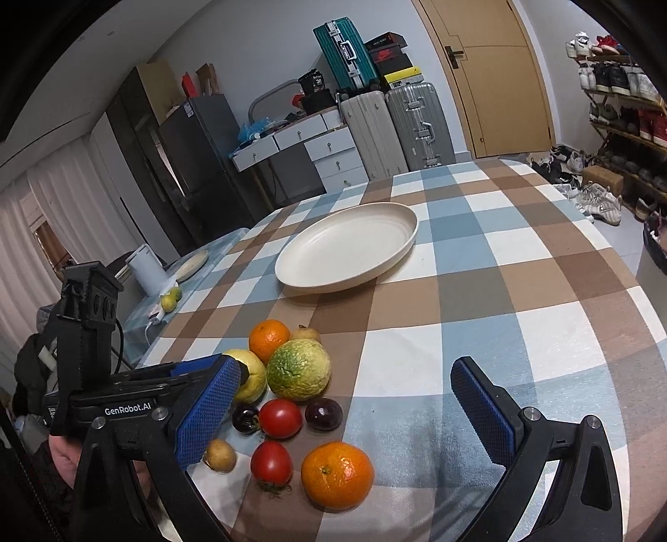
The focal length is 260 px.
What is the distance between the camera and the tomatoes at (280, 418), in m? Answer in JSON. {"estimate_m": 0.159}
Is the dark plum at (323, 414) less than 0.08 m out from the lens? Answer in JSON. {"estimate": false}
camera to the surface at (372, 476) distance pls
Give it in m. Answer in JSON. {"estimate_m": 0.114}
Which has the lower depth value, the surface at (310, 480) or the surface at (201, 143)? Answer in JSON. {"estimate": "surface at (310, 480)"}
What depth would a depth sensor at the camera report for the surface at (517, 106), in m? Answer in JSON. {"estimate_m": 1.483}
